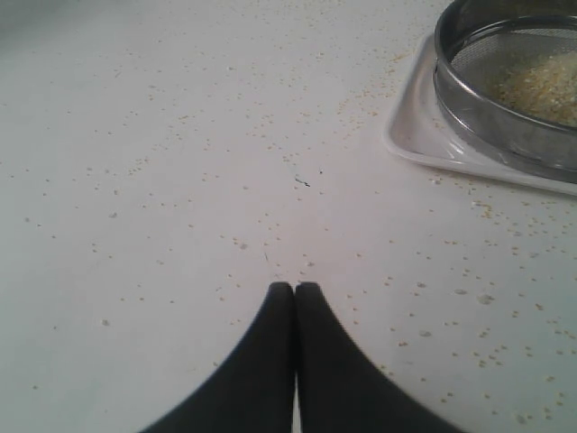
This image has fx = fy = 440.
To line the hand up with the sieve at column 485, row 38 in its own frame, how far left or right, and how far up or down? right 17.5cm, up 6.4cm
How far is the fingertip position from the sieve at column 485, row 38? ~37.3cm
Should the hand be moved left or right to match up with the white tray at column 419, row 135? right
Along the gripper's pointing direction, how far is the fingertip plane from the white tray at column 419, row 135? ~23.8cm
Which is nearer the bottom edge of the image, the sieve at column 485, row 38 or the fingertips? the fingertips
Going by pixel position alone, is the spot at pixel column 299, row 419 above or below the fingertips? below
